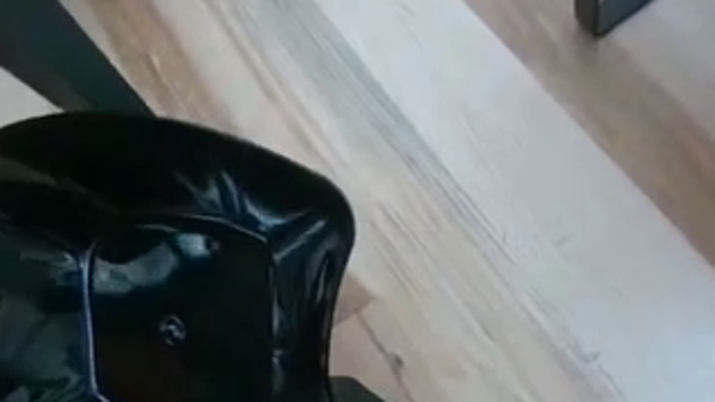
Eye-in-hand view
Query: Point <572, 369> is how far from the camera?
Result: around 0.234 m
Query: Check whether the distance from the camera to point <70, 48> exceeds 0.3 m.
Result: no
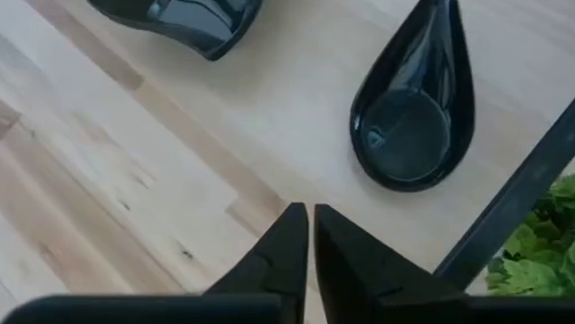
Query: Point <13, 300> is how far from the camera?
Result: around 0.353 m
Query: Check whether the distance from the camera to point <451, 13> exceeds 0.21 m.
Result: no
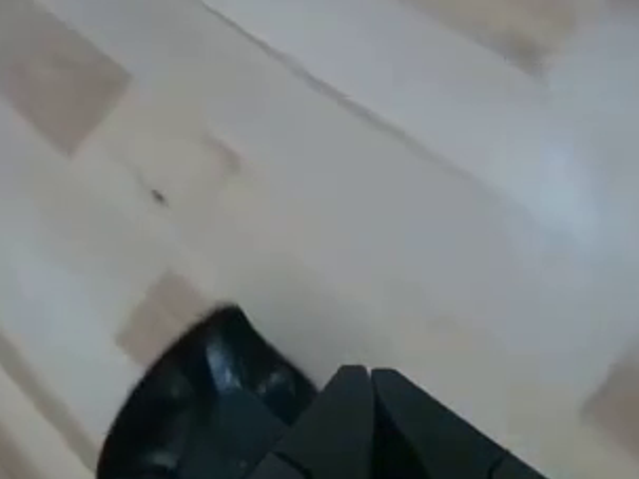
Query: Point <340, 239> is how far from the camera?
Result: around 0.262 m
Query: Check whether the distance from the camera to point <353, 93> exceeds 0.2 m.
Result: yes
